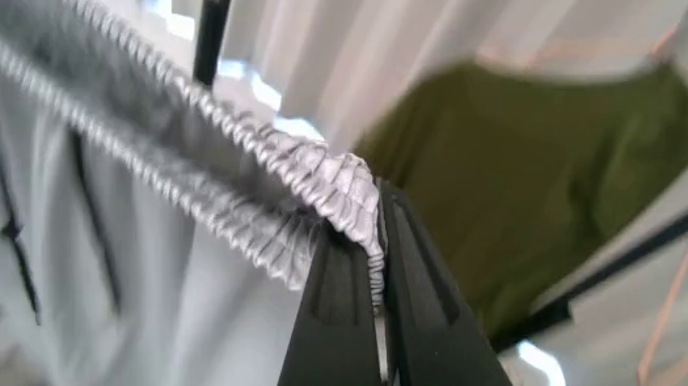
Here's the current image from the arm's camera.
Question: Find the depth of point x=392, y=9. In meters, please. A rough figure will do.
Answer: 1.3

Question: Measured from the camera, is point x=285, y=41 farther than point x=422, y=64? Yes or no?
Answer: yes

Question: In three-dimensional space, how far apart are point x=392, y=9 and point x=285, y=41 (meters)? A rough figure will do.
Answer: 0.5

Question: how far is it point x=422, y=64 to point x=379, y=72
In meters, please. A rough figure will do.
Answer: 0.2

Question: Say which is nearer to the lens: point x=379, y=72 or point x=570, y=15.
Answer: point x=570, y=15

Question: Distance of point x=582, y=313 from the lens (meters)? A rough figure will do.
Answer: 1.3

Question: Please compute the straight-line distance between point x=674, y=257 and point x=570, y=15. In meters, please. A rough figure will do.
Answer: 0.7

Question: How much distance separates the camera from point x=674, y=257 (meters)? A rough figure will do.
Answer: 1.1

